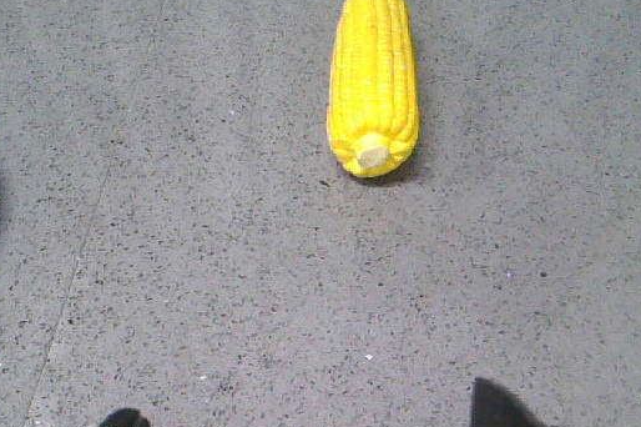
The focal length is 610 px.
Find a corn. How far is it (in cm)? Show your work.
Pixel: (372, 116)
Edges: (331, 86), (415, 86)
Apparent size = 415 - 331 = 84 px
Actual size ≈ 4.6 cm
Depth = focal length × actual size / apparent size = 610 × 4.6 / 84 = 33.4 cm
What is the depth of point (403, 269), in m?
0.314
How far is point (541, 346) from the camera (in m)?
0.289
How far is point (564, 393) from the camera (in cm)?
27.6
